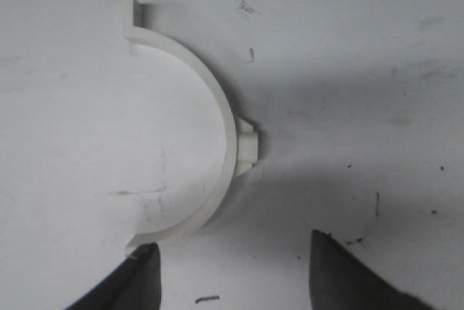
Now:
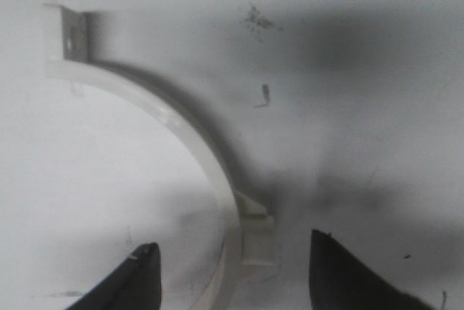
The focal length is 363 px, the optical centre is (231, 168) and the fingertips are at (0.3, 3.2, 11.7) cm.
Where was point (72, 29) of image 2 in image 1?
[136, 11]
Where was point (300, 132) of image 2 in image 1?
[274, 79]
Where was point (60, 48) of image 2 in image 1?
[131, 18]
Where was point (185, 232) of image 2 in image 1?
[202, 149]
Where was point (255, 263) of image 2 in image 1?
[246, 162]
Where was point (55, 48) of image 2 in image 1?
[128, 18]
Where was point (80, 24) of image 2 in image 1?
[139, 9]
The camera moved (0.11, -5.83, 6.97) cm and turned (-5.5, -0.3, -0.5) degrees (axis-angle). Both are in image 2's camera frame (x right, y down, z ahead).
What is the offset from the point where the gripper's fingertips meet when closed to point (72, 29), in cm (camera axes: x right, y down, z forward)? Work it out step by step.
Match in image 1: (136, 11)
Lens distortion: small
Without the rotation = (136, 11) rotated by (5.5, 0.3, 0.5) degrees = (135, -33)
Shift in x = 135 - 72 = 63 px
Pixels from centre = 135 - 231 = -96 px
Depth = (focal length * move right - pixels from centre * move ahead) / shift = (363 * 0.11 - (-96) * 6.97) / 63 = (39.93 - (-669.12)) / 63 = 709.05 / 63 = 11.3 cm
Right of the camera = (x - centre x) * depth / focal length = (72 - 231) * 11.3 / 363 = -4.9 cm
Down from the camera = (y - centre y) * depth / focal length = (29 - 168) * 11.3 / 363 = -4.3 cm
Offset = (right, down, depth) - fingertips = (-4.9, -4.3, 11.3) - (0.3, 3.2, 11.7) = (-5.2, -7.5, -0.4) cm
Between the fingers? no
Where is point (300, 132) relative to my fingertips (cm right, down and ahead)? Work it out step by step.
Match in image 1: (274, 79)
Lens distortion: small
Without the rotation = (274, 79) rotated by (5.5, 0.3, 0.5) degrees = (278, 41)
Shift in y = 41 - 132 = -91 px
Pixels from centre = 41 - 168 = -127 px
Depth = (focal length * move down - pixels from centre * move ahead) / shift = (363 * (-5.83) - (-127) * 6.97) / (-91) = (-2116.29 - (-885.19)) / (-91) = -1231.1 / (-91) = 13.5 cm
Right of the camera = (x - centre x) * depth / focal length = (300 - 231) * 13.5 / 363 = 2.6 cm
Down from the camera = (y - centre y) * depth / focal length = (132 - 168) * 13.5 / 363 = -1.3 cm
Offset = (right, down, depth) - fingertips = (2.6, -1.3, 13.5) - (0.3, 3.2, 11.7) = (2.3, -4.5, 1.8) cm
Between the fingers? no
